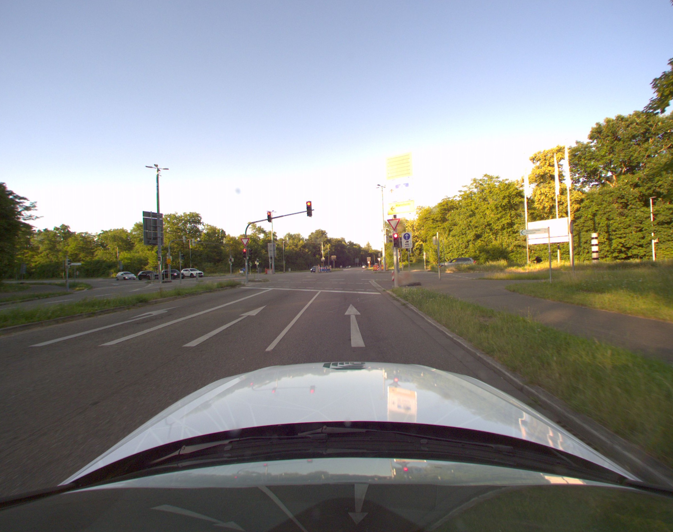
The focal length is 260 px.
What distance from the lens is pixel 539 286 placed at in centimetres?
1075

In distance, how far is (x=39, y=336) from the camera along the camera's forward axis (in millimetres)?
5969

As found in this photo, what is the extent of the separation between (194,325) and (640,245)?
54.1 meters

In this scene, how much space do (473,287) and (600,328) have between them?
797 cm

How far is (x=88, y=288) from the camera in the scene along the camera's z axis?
28.9 meters

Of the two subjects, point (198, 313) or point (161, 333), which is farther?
point (198, 313)

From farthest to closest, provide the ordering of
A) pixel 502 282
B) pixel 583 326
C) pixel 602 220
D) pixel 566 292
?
pixel 602 220, pixel 502 282, pixel 566 292, pixel 583 326

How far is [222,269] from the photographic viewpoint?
73.4 meters

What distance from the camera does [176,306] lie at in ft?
32.6

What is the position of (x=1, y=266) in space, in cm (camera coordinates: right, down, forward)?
(-3437, 9, 2715)

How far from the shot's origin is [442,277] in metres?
21.6

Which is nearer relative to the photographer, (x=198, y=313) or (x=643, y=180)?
(x=198, y=313)

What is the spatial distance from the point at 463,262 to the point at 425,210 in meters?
49.3

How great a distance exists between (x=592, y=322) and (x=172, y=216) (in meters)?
90.6

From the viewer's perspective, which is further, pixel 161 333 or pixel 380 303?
pixel 380 303

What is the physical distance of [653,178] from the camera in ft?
30.1

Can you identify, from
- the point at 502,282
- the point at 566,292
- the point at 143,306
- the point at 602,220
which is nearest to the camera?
the point at 566,292

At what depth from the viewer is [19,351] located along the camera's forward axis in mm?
4840

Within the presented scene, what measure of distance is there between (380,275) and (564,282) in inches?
683

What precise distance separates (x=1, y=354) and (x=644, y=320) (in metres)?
12.4

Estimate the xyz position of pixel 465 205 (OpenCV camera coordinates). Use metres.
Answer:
(29.75, -13.82, 59.11)

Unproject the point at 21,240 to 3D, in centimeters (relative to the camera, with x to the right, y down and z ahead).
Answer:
(-3997, -322, 3351)

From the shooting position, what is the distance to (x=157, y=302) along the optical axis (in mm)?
10987
